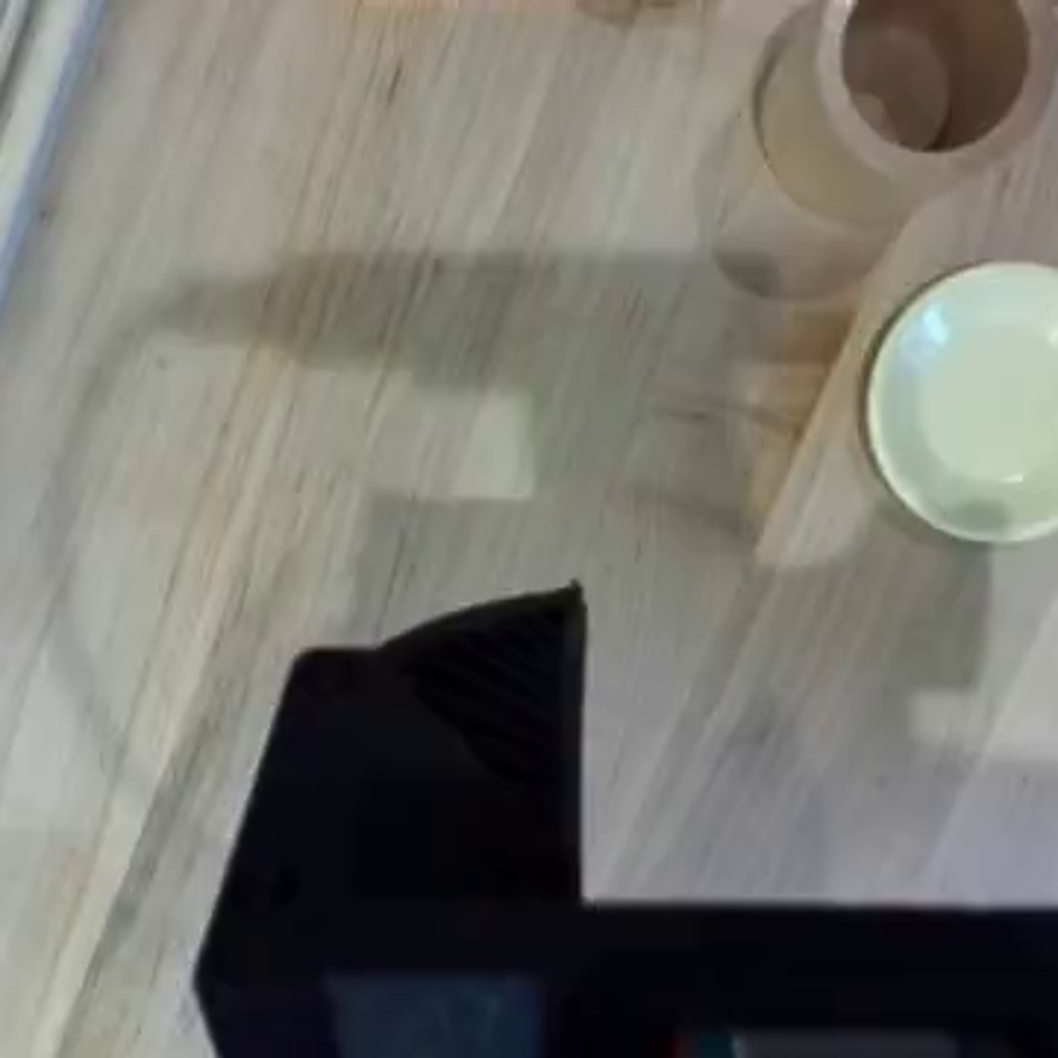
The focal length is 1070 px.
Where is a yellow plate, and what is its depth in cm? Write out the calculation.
Position in the image: (1003, 398)
Edges: (1002, 263), (1002, 542)
Apparent span = 542 - 263 = 279 px
Actual span ≈ 7.9 cm
Distance from the camera = focal length * actual span / apparent span = 1070 * 7.9 / 279 = 30.3 cm
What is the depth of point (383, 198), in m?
0.300
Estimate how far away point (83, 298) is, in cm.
29.9
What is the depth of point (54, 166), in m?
0.294
